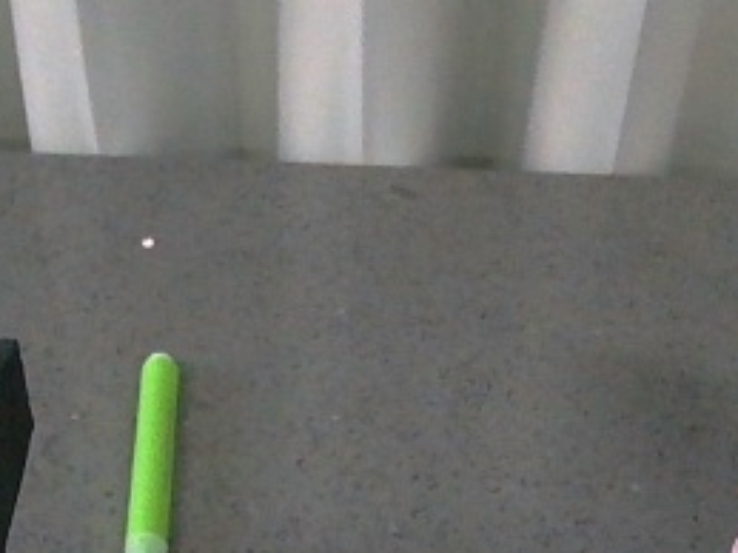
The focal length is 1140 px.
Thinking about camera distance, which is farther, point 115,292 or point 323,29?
point 323,29

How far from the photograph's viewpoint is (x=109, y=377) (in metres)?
0.508

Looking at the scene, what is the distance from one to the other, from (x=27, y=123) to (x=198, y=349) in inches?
9.27

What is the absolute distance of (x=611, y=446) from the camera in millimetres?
490

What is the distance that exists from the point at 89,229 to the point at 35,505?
18.7 centimetres

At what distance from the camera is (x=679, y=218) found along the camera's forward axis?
0.634 meters

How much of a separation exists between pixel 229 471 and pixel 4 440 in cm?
37.7

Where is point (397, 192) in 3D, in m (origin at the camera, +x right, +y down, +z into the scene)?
(0.016, -0.048, 0.643)

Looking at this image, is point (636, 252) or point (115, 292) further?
point (636, 252)

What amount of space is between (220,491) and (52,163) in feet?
0.882

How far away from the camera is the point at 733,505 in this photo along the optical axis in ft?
1.532

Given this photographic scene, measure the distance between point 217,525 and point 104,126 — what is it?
0.280 m

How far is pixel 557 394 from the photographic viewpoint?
0.514 m

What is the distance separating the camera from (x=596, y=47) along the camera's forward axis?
0.612 meters

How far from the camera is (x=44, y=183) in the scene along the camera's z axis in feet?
2.069

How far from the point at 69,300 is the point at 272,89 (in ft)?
0.608

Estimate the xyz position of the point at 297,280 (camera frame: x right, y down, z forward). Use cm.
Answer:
(-3.5, 0.1, 57.2)

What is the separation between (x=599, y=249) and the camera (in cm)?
60.5

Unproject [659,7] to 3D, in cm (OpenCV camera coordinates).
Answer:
(15.6, -14.4, 59.7)

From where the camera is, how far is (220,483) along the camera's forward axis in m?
0.463
